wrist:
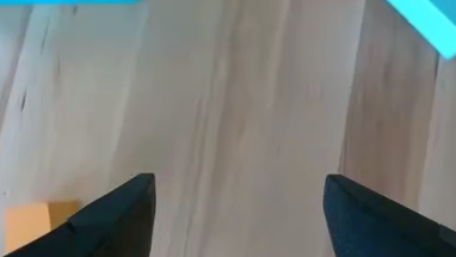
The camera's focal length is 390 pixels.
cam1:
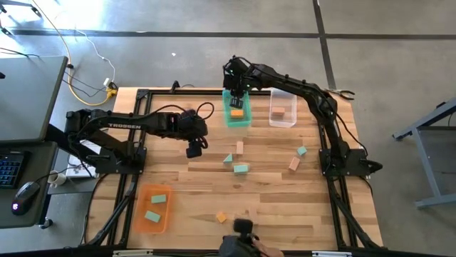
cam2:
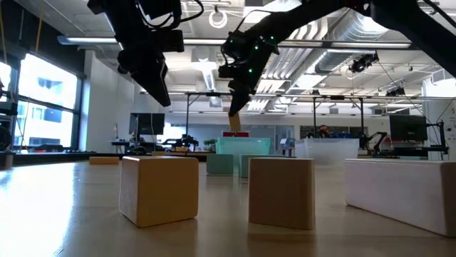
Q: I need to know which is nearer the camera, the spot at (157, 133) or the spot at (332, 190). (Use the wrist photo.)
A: The spot at (332, 190)
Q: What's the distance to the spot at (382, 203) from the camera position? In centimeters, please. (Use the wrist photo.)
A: 8.9 centimetres
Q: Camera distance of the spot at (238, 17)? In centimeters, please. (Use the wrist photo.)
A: 24.2 centimetres
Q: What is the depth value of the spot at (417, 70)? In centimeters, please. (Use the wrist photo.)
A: 22.1 centimetres
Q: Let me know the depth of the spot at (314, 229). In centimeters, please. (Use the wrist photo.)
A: 21.9 centimetres
